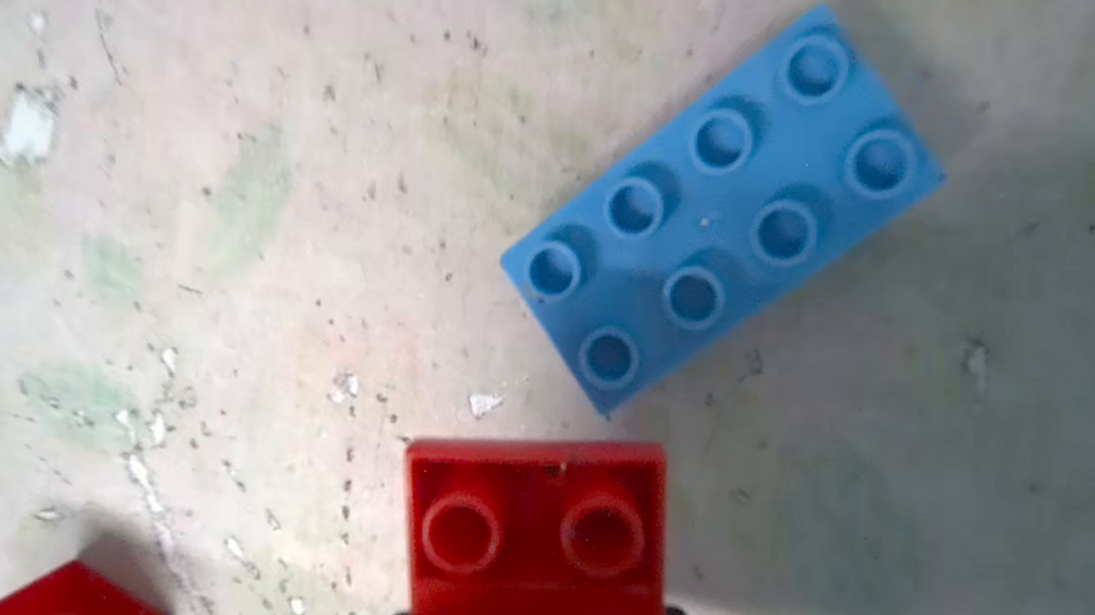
Operator: Always grabbing the leftmost remaining item in view, which of the blue lego located at <726, 212> or the red lego located at <534, 548> gets picked second?
Robot: the blue lego
Operator: Claim one: the red lego located at <534, 548> sits left of the blue lego located at <726, 212>. Claim two: the red lego located at <534, 548> sits right of the blue lego located at <726, 212>. Which claim is false, the second claim or the first claim?
Robot: the second claim
Operator: If the gripper ignored the item closer to the image's top edge, which of the red lego located at <534, 548> or the blue lego located at <726, 212> would it pick?
Robot: the red lego
